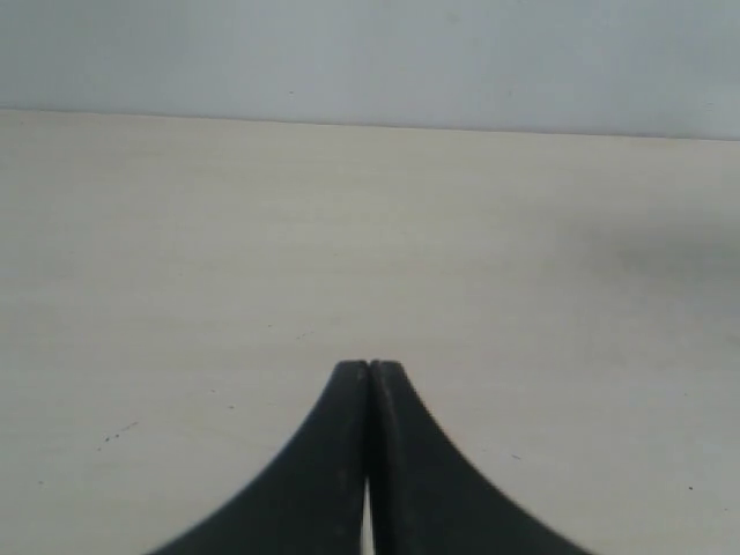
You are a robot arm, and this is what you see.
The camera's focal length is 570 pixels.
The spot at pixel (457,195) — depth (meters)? It's about 0.540 m away.
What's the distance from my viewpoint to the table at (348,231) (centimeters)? Maybe 48.0 cm.
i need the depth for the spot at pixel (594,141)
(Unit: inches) The camera is 26.1 in from the spot at pixel (594,141).
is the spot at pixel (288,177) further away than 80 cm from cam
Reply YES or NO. NO
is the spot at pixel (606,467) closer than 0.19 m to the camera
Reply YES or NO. NO
